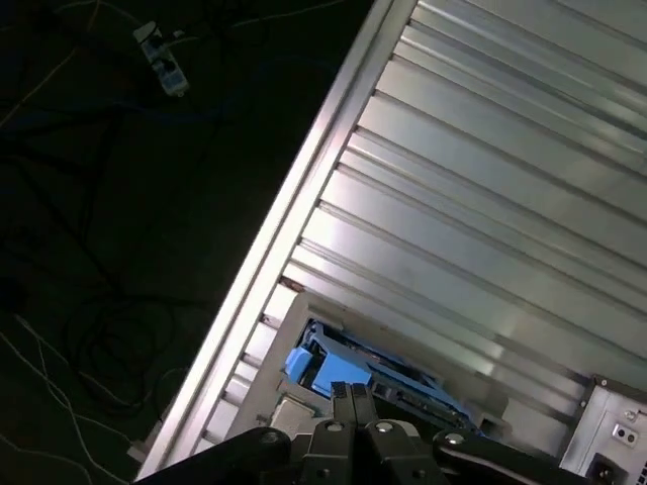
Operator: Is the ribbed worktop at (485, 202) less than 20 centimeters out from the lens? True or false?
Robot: false
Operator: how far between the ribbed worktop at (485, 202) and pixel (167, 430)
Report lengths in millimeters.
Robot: 366 millimeters
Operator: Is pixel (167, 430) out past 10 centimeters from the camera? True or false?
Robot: true
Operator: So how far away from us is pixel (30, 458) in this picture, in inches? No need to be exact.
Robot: 47 inches
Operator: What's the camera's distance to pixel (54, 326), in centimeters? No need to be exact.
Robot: 120 centimeters
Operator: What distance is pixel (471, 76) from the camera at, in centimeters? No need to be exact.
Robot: 38 centimeters
